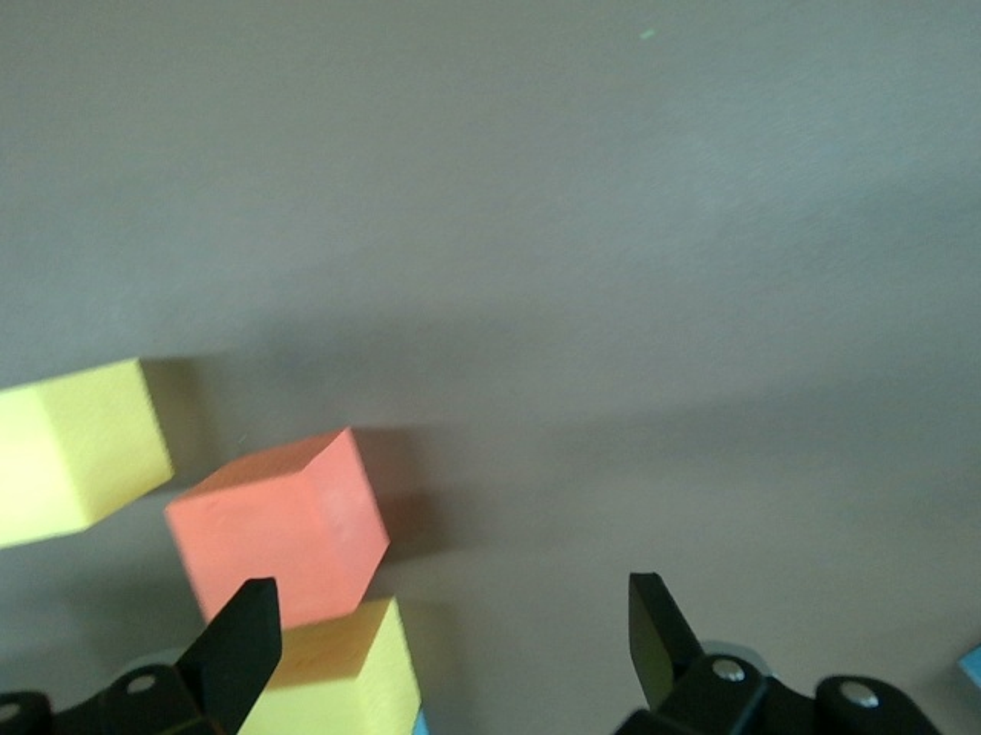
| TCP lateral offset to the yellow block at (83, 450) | Left 16cm |
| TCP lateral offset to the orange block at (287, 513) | Left 7cm |
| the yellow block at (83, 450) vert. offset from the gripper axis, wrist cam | Up 2cm |
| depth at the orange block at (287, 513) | 23cm |
